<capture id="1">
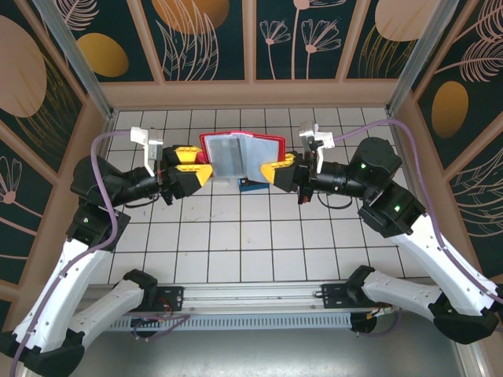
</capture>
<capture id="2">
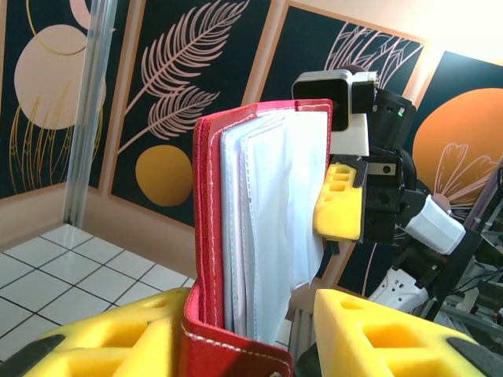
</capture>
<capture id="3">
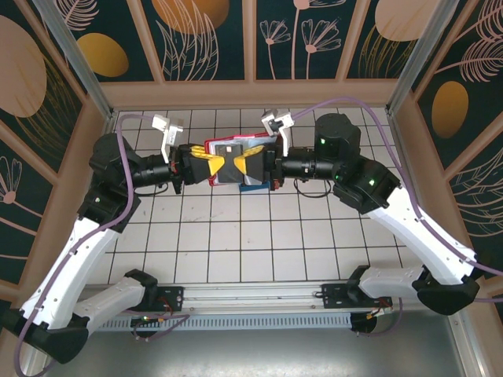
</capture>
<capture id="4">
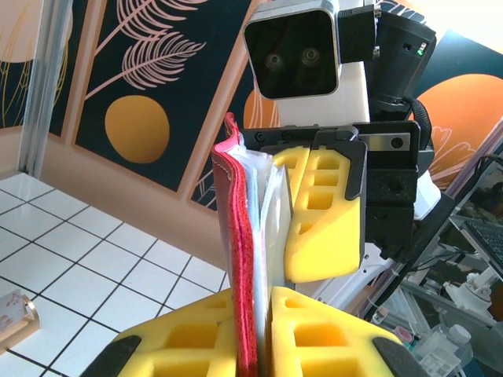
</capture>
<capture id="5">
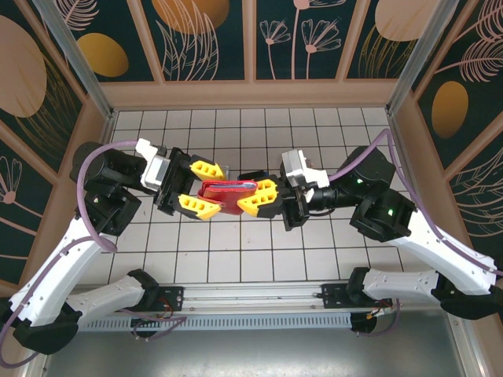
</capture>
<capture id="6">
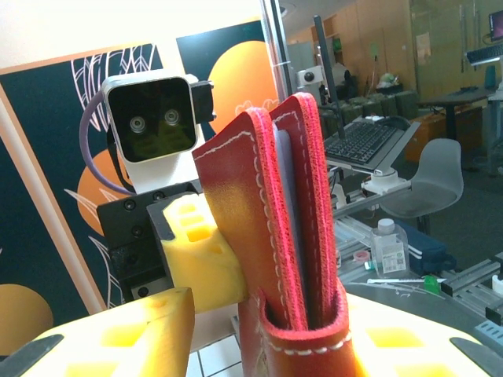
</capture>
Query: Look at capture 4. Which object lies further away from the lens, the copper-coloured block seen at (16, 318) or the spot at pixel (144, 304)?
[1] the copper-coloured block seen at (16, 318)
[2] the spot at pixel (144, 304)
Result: [2]
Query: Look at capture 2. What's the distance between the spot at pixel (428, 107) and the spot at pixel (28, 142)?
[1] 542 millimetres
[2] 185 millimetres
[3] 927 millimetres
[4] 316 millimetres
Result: [3]
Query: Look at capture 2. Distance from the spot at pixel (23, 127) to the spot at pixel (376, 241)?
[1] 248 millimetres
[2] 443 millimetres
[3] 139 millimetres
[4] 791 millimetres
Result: [4]
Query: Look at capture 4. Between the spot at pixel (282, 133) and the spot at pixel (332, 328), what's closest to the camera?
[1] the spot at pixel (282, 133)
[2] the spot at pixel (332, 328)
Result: [2]
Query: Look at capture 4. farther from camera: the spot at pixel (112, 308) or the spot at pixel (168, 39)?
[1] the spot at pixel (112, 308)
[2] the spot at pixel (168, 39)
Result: [2]
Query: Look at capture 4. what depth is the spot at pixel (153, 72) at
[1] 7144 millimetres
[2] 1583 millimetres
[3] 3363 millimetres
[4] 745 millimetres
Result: [4]
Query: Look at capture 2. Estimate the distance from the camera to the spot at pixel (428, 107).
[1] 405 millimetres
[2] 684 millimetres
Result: [2]
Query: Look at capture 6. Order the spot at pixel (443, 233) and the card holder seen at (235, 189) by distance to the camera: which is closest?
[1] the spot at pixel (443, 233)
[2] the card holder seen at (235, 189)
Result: [2]
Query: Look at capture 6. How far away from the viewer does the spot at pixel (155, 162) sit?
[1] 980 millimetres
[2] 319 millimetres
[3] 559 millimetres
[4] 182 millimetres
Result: [4]
